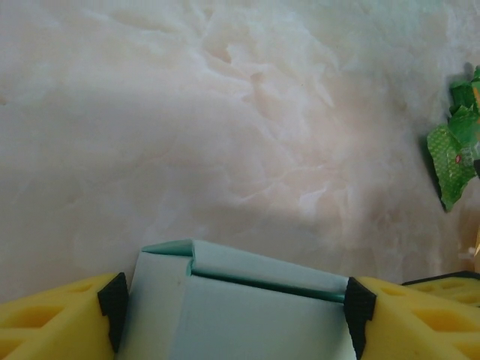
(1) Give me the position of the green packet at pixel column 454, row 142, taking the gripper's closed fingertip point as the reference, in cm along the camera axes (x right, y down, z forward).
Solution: (16.4, -6.4, 12.6)
